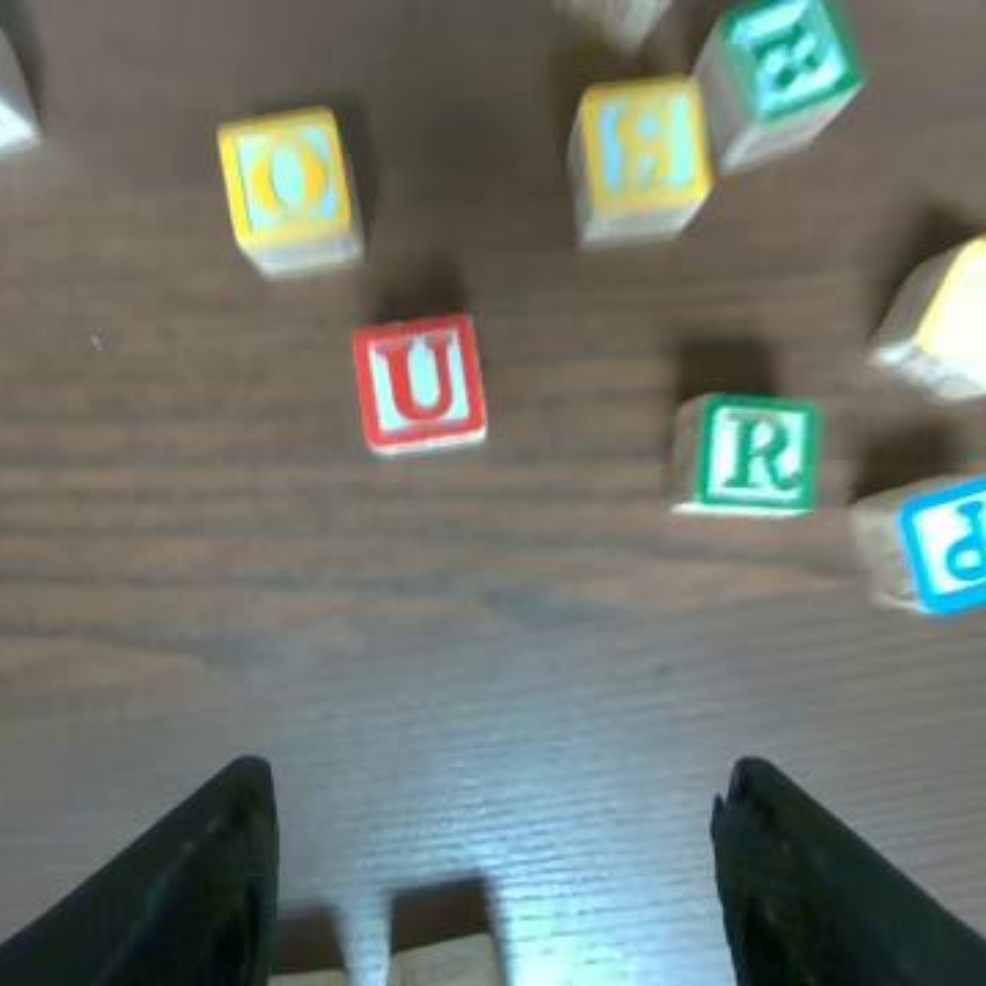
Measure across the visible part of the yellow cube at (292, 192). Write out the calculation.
True span ≈ 3.0 cm
Endpoints: (231, 204), (350, 182)
Span in the image = sqrt((350 - 231)^2 + (204 - 182)^2) = 121 px
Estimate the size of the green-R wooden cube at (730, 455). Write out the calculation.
True span ≈ 3.5 cm
Endpoints: (676, 452), (818, 461)
Span in the image = sqrt((818 - 676)^2 + (461 - 452)^2) = 142 px
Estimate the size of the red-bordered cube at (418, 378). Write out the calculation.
True span ≈ 3.2 cm
Endpoints: (410, 321), (430, 451)
Span in the image = sqrt((430 - 410)^2 + (451 - 321)^2) = 132 px
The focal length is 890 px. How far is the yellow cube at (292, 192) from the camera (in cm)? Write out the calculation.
Depth = focal length * true span / span in the image = 890 * 3.0 / 121 = 22.1 cm
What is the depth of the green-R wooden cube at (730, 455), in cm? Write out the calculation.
Depth = focal length * true span / span in the image = 890 * 3.5 / 142 = 21.9 cm
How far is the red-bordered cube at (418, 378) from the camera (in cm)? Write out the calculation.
Depth = focal length * true span / span in the image = 890 * 3.2 / 132 = 21.6 cm
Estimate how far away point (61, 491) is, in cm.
24.8
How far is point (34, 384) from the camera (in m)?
0.248
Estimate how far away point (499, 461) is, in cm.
25.0
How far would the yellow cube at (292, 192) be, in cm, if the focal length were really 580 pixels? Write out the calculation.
Depth = focal length * true span / span in the image = 580 * 3.0 / 121 = 14.4 cm
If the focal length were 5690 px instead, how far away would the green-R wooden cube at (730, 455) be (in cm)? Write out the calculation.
Depth = focal length * true span / span in the image = 5690 * 3.5 / 142 = 140.2 cm
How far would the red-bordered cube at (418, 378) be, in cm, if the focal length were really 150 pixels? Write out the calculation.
Depth = focal length * true span / span in the image = 150 * 3.2 / 132 = 3.6 cm
